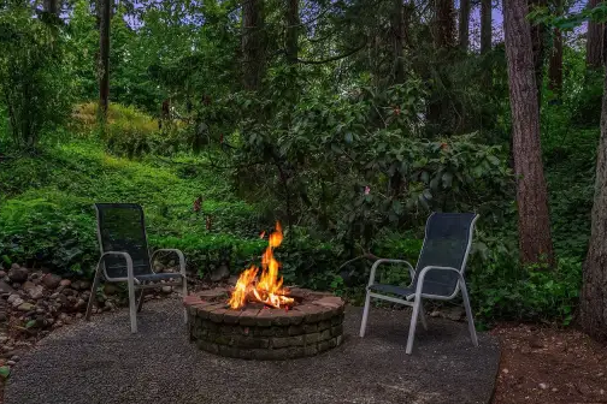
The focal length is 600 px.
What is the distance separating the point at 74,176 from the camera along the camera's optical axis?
36.2 ft

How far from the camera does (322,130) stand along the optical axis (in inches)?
224

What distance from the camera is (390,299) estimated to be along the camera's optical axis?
180 inches

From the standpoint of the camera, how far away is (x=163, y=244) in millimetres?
6389

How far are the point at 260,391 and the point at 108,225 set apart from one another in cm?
245

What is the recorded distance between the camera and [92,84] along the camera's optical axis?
1923 centimetres

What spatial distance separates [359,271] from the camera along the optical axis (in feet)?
20.3

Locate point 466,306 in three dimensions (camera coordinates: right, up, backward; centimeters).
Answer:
(120, -76, -443)

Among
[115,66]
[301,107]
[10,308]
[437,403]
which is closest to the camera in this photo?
[437,403]

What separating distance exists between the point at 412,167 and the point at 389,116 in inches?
36.8

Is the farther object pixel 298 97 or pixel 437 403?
pixel 298 97

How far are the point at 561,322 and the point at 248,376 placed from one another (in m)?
2.78

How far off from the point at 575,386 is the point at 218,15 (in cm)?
674

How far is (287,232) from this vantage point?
703 centimetres

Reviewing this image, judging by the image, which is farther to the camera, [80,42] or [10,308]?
[80,42]

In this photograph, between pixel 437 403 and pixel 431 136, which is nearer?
pixel 437 403

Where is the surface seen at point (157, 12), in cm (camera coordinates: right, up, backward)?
(-296, 384, -1198)

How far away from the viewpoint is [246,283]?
465cm

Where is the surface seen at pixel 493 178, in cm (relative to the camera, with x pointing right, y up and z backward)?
(166, 21, -530)

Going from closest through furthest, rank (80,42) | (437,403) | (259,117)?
(437,403) → (259,117) → (80,42)

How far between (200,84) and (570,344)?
19.7ft

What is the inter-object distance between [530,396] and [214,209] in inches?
291

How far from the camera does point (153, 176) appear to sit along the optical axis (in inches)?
508
